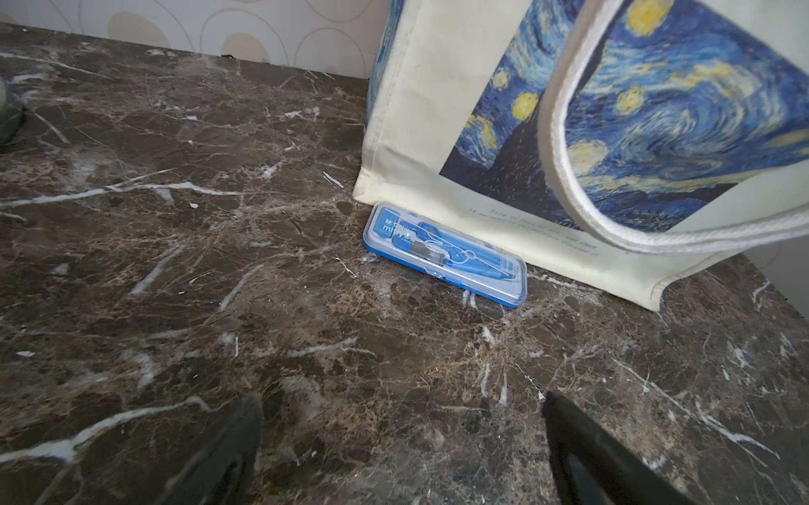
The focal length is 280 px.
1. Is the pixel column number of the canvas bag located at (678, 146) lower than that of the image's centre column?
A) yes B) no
B
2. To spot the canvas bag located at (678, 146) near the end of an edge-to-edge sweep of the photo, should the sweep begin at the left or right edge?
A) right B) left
B
